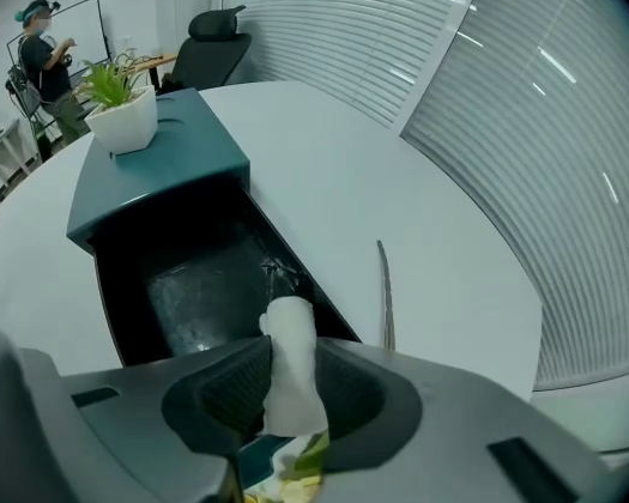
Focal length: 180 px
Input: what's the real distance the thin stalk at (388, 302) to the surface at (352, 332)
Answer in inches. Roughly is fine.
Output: 4in
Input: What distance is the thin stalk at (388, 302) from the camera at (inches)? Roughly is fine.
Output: 7in
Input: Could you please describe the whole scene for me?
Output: A gripper holds a white object over an open dark drawer on a white table, and a potted green plant sits on top of the teal unit the drawer belongs to. A thin, dark, stick-like item lies on the table to the right. In the background there are window blinds, a black office chair and a person standing near a whiteboard.
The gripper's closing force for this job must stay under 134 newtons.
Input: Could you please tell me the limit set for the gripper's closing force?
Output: Under 134 newtons.
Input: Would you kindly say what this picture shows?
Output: It shows a gripper holding a white item above an open drawer in a teal unit on a white table, in an office-like room.
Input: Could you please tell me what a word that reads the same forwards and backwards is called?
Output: It is called a palindrome.
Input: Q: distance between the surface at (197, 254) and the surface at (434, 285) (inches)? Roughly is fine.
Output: 11in
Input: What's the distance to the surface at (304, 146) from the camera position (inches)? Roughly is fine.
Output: 11in
